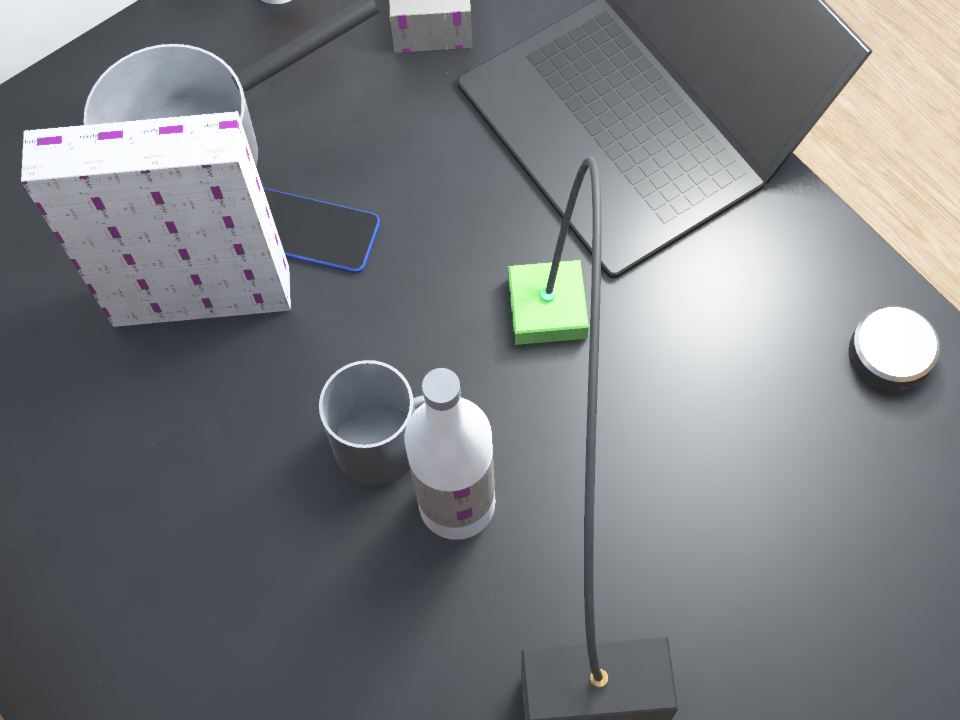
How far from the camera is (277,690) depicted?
1294 millimetres

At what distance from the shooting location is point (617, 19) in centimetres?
158.1

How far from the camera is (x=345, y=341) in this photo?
143.8cm

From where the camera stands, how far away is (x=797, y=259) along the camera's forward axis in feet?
4.800

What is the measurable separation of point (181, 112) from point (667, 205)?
556mm

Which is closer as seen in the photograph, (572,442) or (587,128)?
(572,442)

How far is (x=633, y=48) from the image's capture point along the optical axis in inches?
61.52

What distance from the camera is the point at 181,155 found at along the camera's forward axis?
1188 millimetres

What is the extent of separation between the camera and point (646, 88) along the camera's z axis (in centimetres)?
154.1

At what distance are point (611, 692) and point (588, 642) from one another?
7.5cm

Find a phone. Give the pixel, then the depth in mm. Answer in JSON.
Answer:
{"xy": [323, 231], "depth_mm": 1483}

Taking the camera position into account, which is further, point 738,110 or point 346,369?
point 738,110

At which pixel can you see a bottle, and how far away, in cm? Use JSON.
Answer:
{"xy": [451, 459], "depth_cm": 116.3}

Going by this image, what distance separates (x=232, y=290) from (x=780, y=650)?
2.117 ft

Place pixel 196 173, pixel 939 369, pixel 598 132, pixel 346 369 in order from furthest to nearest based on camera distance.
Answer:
pixel 598 132 > pixel 939 369 > pixel 346 369 > pixel 196 173

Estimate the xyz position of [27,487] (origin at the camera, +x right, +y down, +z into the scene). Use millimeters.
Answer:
(-455, 128, 1383)

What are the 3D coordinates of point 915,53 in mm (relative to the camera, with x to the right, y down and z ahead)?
(851, -599, 2688)

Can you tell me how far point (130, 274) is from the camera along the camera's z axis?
53.19 inches

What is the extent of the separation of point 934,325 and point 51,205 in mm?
883
